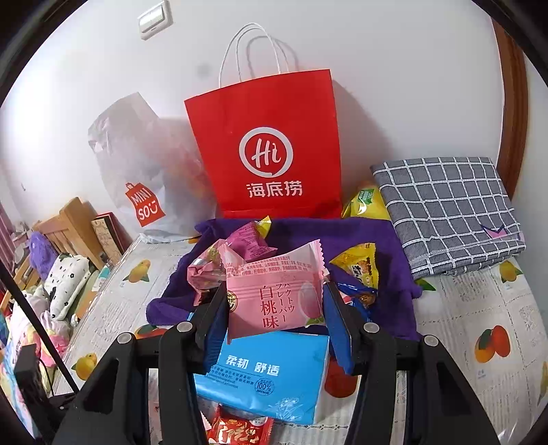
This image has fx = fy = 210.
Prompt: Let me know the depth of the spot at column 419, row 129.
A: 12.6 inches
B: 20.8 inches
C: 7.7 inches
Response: A

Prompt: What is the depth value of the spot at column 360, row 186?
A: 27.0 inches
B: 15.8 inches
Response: B

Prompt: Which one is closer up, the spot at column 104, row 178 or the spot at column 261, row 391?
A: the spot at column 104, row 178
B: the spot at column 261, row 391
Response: B

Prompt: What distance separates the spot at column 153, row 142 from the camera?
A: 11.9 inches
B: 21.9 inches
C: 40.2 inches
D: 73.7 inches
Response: A

